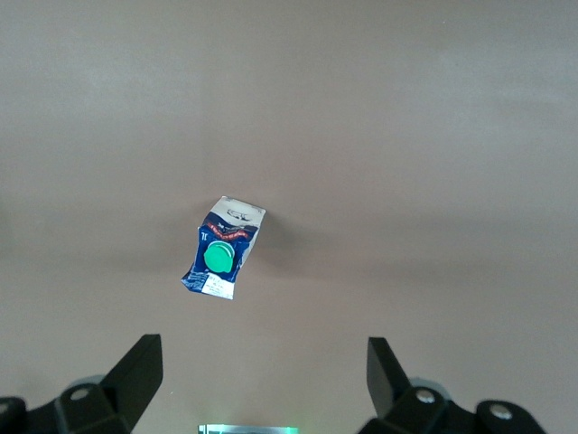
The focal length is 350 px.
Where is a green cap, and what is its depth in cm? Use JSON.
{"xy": [219, 253], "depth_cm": 38.5}
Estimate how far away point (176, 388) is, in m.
0.659
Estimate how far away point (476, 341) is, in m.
0.635
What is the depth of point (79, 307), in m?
0.618
